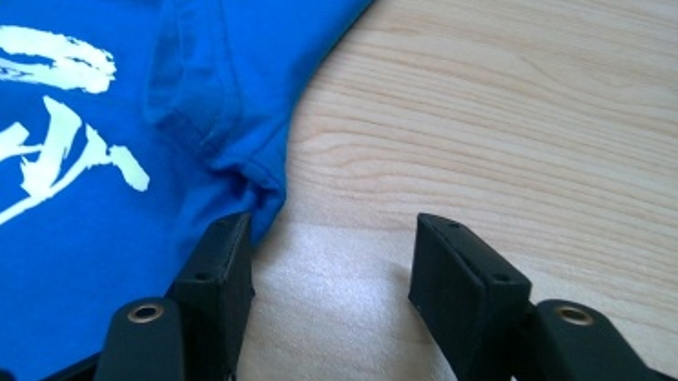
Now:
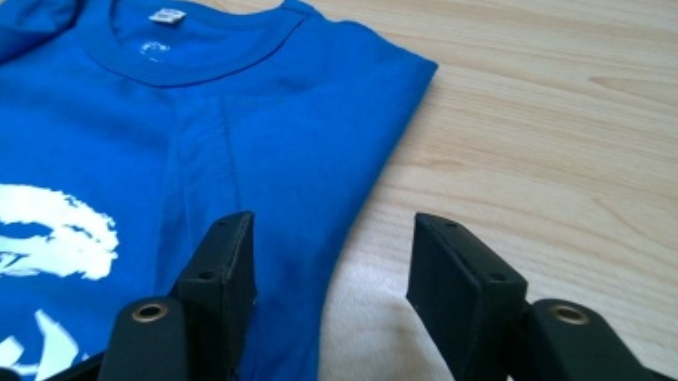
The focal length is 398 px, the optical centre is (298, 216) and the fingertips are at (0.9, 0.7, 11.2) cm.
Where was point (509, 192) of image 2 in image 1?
[454, 50]
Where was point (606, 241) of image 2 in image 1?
[528, 84]
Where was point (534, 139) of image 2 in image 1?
[479, 18]
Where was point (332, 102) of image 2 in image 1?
out of view
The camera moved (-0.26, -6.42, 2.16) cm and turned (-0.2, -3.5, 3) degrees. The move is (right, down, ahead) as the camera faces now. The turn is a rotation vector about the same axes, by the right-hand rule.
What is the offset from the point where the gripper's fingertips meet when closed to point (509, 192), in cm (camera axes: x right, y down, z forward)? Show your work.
In image 1: (454, 50)
Lens distortion: small
Corrected for the turn = (454, 50) rotated by (0.2, 3.5, -3) degrees = (474, 35)
Disparity in y = 35 − 192 = -157 px
Pixels from centre = 35 − 216 = -181 px
Depth = (focal length × move down − pixels from centre × move ahead) / disparity = (398 × (-6.42) − (-181) × 2.16) / (-157) = (-2555.16 − (-390.96)) / (-157) = -2164.2 / (-157) = 13.8 cm
Right of the camera = (x − centre x) × depth / focal length = (509 − 298) × 13.8 / 398 = 7.3 cm
Down from the camera = (y − centre y) × depth / focal length = (192 − 216) × 13.8 / 398 = -0.8 cm
Offset = (right, down, depth) − fingertips = (7.3, -0.8, 13.8) − (0.9, 0.7, 11.2) = (6.4, -1.5, 2.6) cm
Between the fingers? no
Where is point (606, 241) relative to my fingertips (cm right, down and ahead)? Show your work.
In image 1: (528, 84)
Lens distortion: small
Corrected for the turn = (528, 84) rotated by (0.2, 3.5, -3) degrees = (554, 64)
Disparity in y = 64 − 241 = -177 px
Pixels from centre = 64 − 216 = -152 px
Depth = (focal length × move down − pixels from centre × move ahead) / disparity = (398 × (-6.42) − (-152) × 2.16) / (-177) = (-2555.16 − (-328.32)) / (-177) = -2226.84 / (-177) = 12.6 cm
Right of the camera = (x − centre x) × depth / focal length = (606 − 298) × 12.6 / 398 = 9.8 cm
Down from the camera = (y − centre y) × depth / focal length = (241 − 216) × 12.6 / 398 = 0.8 cm
Offset = (right, down, depth) − fingertips = (9.8, 0.8, 12.6) − (0.9, 0.7, 11.2) = (8.9, 0.1, 1.4) cm
Between the fingers? no
